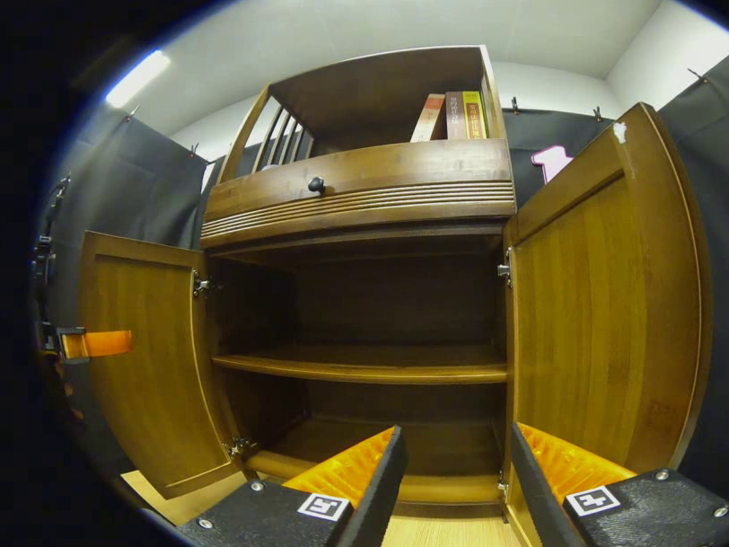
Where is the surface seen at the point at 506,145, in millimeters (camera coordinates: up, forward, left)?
(220, 347, -192)

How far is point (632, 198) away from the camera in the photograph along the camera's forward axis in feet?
0.284

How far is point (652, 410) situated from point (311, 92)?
947 mm

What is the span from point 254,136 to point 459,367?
145.3cm

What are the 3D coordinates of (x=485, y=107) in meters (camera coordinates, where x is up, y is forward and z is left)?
(0.448, 0.521, -0.240)

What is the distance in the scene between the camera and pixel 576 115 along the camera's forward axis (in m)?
0.777

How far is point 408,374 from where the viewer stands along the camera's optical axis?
354 mm

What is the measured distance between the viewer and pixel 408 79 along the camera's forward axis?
2.010ft

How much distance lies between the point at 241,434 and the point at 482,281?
702 millimetres

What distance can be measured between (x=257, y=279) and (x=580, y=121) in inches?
51.41

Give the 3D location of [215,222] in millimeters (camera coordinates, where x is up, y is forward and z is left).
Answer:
(112, 493, 293)

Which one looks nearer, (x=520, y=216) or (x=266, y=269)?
(x=520, y=216)

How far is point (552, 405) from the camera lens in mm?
177

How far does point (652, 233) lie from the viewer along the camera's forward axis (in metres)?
0.075

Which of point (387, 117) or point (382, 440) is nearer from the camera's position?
point (382, 440)

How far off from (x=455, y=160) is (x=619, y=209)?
0.300 m

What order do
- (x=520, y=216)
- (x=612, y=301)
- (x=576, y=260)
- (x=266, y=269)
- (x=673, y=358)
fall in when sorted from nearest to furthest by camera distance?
(x=673, y=358) < (x=612, y=301) < (x=576, y=260) < (x=520, y=216) < (x=266, y=269)

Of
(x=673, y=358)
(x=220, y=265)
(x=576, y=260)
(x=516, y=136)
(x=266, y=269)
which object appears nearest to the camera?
(x=673, y=358)

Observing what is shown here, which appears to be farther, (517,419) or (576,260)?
(517,419)

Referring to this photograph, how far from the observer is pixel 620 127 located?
3.26 inches

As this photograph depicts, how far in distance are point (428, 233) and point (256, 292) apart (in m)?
0.460

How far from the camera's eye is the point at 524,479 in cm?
7.7

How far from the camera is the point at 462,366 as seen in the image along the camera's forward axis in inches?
15.02
